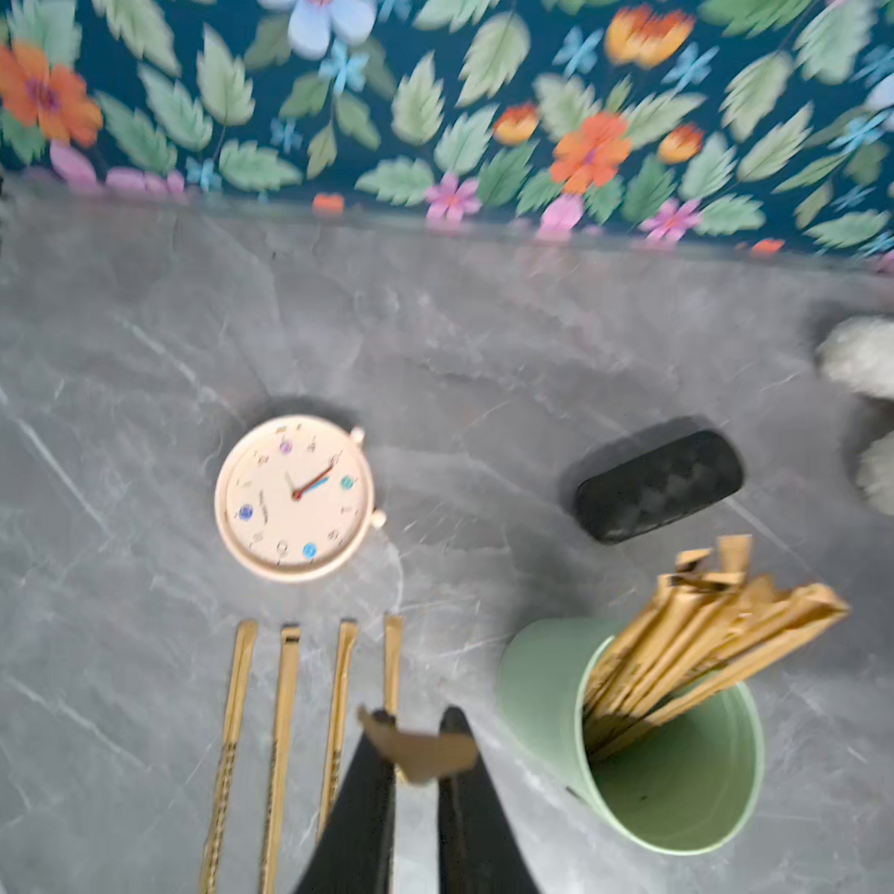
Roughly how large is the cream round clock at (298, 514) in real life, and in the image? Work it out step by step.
Real size ≈ 12.6 cm
Edges: (276, 419), (314, 578)
Apparent size = √((314 − 276)² + (578 − 419)²) = 163 px
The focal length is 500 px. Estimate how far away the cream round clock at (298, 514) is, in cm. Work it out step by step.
Depth = focal length × real size / apparent size = 500 × 12.6 / 163 = 38.7 cm
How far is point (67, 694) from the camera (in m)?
0.370
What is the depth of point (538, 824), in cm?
37.8
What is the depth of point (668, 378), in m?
0.508
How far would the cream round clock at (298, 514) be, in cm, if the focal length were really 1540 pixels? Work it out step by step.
Depth = focal length × real size / apparent size = 1540 × 12.6 / 163 = 119.0 cm
